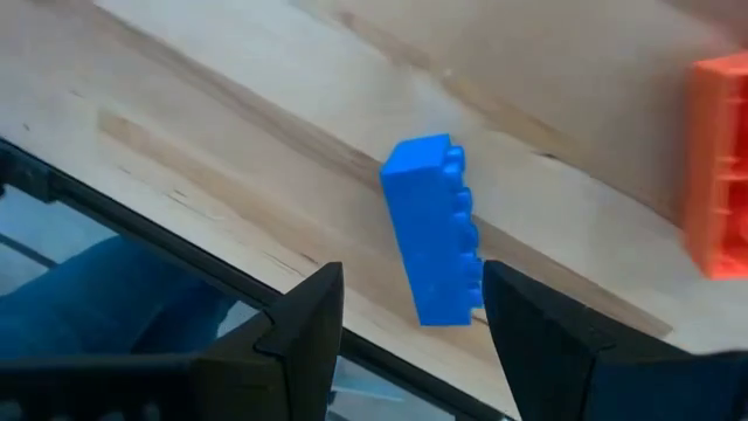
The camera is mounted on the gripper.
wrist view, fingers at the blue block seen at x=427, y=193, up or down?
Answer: up
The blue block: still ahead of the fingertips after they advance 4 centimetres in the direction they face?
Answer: no
